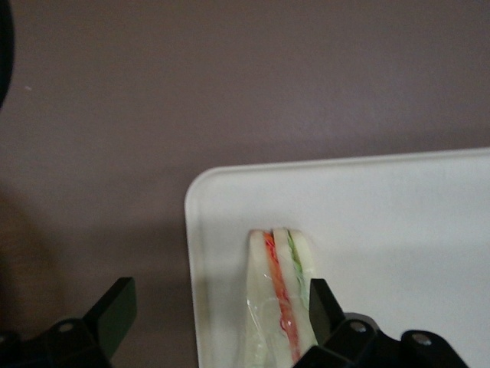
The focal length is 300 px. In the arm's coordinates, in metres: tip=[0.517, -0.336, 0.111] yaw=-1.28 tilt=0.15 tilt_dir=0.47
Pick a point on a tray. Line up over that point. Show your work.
Tray: at (395, 225)
Spot straight below the gripper: (236, 243)
Gap right in the picture ~ 0.144 m
Gap up in the picture ~ 0.014 m
Picture right, in the arm's axes = (cos(yaw), sin(yaw)) = (cos(-1.28), sin(-1.28)) = (0.287, -0.958)
Picture up, in the arm's axes = (-sin(yaw), cos(yaw)) = (0.958, 0.287)
Move = gap right * picture right + gap up * picture up = 0.144 * (0.287, -0.958) + 0.014 * (0.958, 0.287) = (0.055, -0.134) m
Target = tip + move = (0.517, -0.336) + (0.055, -0.134) = (0.572, -0.470) m
Distance to move = sqrt(0.055**2 + (-0.134)**2) = 0.145 m
Lined up to begin with (within 0.02 m)? 0.145 >= 0.02, so no
